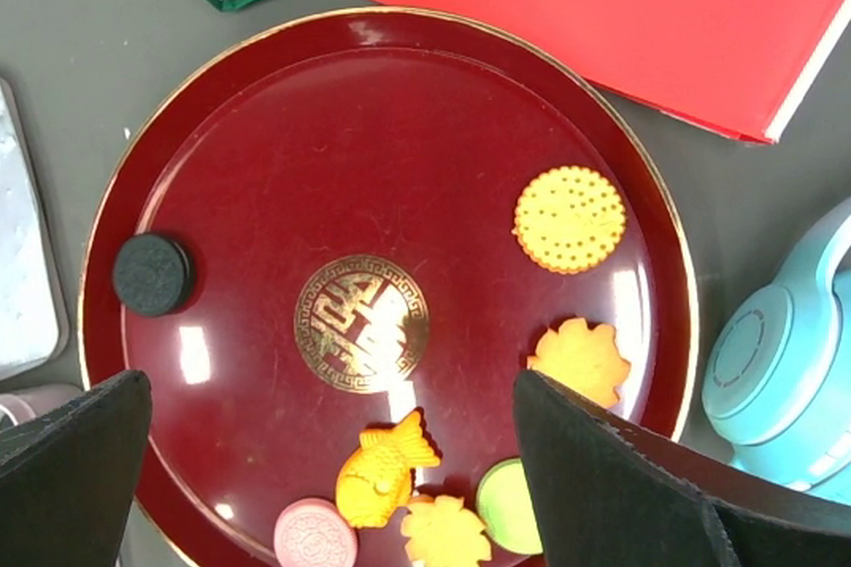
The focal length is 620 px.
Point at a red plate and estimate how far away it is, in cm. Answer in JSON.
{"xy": [375, 135], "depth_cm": 31.3}
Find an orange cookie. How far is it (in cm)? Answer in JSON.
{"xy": [570, 213], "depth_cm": 28.0}
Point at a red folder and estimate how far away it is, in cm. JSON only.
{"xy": [707, 16], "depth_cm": 25.4}
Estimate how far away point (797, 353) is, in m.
0.210
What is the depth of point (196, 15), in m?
0.342
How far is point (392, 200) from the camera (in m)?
0.312
